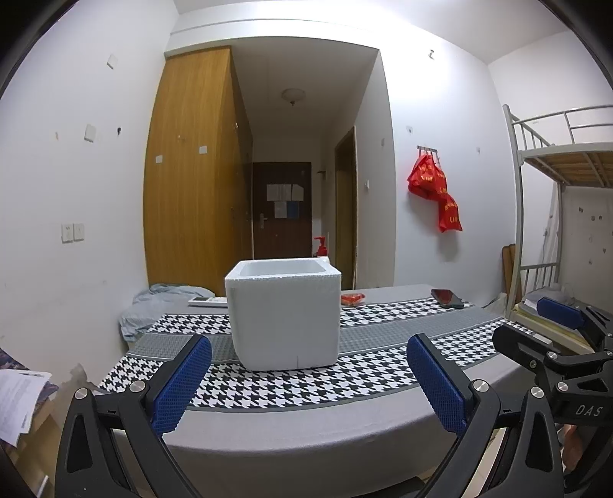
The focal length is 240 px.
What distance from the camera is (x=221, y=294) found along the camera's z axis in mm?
1661

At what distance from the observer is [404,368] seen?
35.5cm

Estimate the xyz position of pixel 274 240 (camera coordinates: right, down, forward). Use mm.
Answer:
(-596, -462, 4115)

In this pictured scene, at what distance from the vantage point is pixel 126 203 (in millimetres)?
1169

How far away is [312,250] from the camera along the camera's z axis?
4.243 m

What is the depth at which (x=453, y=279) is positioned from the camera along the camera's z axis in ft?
5.729

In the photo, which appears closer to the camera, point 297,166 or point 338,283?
point 338,283

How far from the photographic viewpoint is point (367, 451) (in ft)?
0.728

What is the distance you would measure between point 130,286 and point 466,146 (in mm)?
2884

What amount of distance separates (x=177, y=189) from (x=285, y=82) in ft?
5.715

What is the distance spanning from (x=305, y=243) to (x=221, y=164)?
8.803ft

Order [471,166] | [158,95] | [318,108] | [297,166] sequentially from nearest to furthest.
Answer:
[158,95], [471,166], [318,108], [297,166]

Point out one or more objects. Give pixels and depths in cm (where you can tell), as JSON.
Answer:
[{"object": "bunk bed", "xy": [556, 215]}, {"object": "white foam box", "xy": [282, 314], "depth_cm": 34.7}, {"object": "houndstooth-covered table", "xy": [314, 406], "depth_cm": 28.1}, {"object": "wardrobe", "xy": [192, 172], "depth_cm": 142.9}, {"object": "remote", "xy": [205, 302], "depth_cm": 66.0}]

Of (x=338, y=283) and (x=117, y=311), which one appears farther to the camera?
(x=117, y=311)

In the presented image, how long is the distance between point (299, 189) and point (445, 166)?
2.820 metres

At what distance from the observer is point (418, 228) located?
161.4 cm

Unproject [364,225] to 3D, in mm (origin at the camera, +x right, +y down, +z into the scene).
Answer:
(535, -399, 2198)

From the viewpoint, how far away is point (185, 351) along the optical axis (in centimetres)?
9.2
